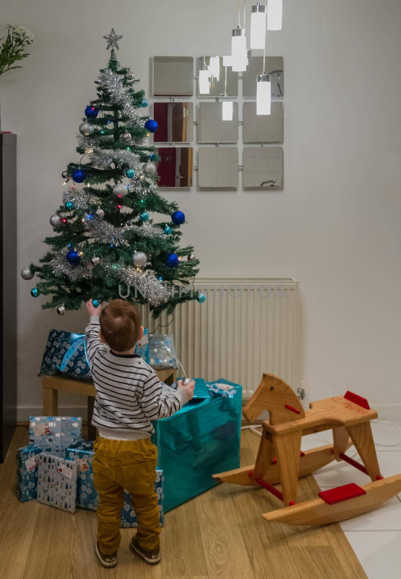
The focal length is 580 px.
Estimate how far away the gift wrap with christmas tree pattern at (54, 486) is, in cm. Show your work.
Edges: (56, 456), (56, 508)
True size ≈ 22.4 cm
Size in the image = 508 − 456 = 52 px
Depth = focal length × true size ÷ size in the image = 580 × 22.4 ÷ 52 = 249.8 cm
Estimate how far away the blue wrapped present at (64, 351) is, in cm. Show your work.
Edges: (38, 374), (90, 374)
True size ≈ 25.2 cm
Size in the image = 90 − 38 = 52 px
Depth = focal length × true size ÷ size in the image = 580 × 25.2 ÷ 52 = 281.1 cm
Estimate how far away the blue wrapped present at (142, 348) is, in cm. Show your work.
Edges: (146, 328), (146, 362)
True size ≈ 16.5 cm
Size in the image = 362 − 328 = 34 px
Depth = focal length × true size ÷ size in the image = 580 × 16.5 ÷ 34 = 281.5 cm
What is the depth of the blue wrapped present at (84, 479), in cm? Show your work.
Edges: (81, 439), (88, 510)
True size ≈ 30.0 cm
Size in the image = √((88 − 81)² + (510 − 439)²) = 71 px
Depth = focal length × true size ÷ size in the image = 580 × 30.0 ÷ 71 = 245.1 cm
